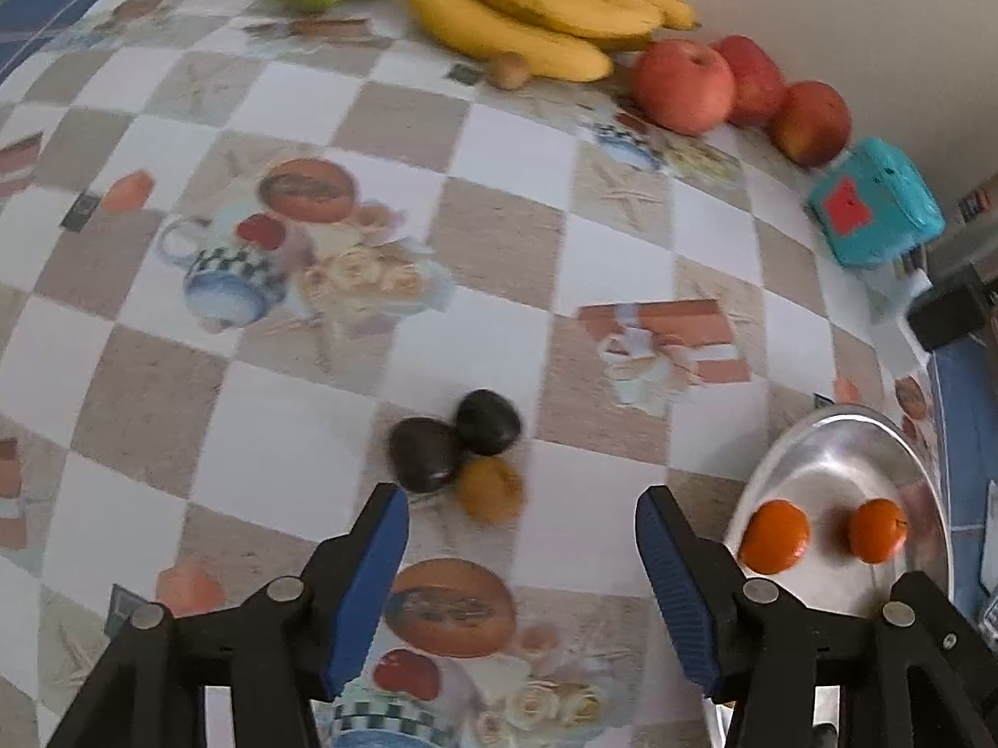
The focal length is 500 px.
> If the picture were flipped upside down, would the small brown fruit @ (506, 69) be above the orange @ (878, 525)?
no
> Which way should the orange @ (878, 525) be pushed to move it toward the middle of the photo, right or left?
left
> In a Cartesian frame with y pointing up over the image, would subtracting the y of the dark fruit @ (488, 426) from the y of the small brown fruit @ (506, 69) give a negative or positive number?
positive
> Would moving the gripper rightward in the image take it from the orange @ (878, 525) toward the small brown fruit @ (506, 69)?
no
